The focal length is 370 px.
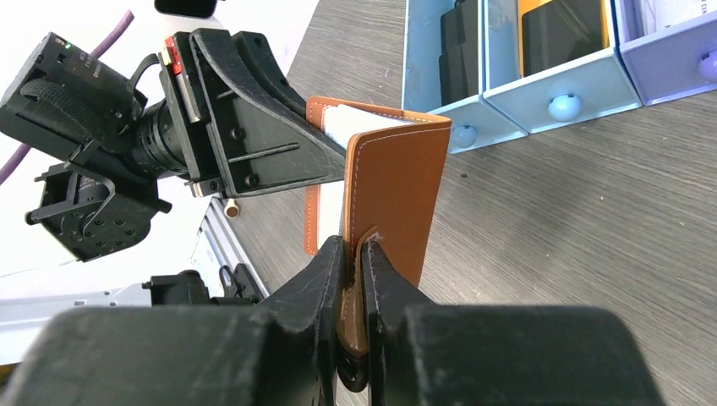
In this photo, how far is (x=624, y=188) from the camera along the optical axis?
239mm

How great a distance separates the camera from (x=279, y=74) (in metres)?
0.23

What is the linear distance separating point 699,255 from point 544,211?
9.0 cm

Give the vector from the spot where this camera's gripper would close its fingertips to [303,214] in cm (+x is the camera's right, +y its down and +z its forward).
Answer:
(-7.5, -0.3, 34.9)

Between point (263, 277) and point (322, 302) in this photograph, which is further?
point (263, 277)

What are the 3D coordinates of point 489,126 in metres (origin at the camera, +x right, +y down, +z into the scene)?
(0.099, -0.060, 0.281)

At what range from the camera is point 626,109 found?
244 mm

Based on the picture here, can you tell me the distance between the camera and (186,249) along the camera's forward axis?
2.478ft

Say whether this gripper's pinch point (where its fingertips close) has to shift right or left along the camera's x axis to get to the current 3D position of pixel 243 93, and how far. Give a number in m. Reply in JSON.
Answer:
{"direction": "left", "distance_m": 0.062}

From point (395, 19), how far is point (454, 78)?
163mm

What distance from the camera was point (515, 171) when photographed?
296 mm

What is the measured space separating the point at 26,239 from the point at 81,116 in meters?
0.11

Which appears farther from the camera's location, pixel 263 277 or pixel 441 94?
pixel 263 277

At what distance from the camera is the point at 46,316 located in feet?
1.16

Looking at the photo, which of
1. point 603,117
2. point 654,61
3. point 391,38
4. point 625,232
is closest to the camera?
point 654,61

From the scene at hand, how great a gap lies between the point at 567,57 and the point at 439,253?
18.3cm

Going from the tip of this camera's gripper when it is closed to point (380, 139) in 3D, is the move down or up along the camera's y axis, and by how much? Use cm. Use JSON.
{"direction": "up", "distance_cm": 4.0}

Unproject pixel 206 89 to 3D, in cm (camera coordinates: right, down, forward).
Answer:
(-8.9, -6.6, 20.9)

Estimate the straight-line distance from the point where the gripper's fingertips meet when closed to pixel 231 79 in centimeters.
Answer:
12.2

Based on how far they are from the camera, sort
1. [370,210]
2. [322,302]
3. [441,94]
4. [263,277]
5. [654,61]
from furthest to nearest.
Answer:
[263,277], [441,94], [654,61], [370,210], [322,302]

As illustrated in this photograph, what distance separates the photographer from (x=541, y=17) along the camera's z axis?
0.917 feet

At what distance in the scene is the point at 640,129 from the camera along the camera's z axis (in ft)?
0.78

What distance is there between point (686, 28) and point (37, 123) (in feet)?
1.19

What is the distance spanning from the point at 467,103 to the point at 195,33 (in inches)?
6.82

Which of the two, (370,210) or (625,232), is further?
(625,232)

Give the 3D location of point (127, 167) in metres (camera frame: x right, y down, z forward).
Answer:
(-0.178, -0.028, 0.276)

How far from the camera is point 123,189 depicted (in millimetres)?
272
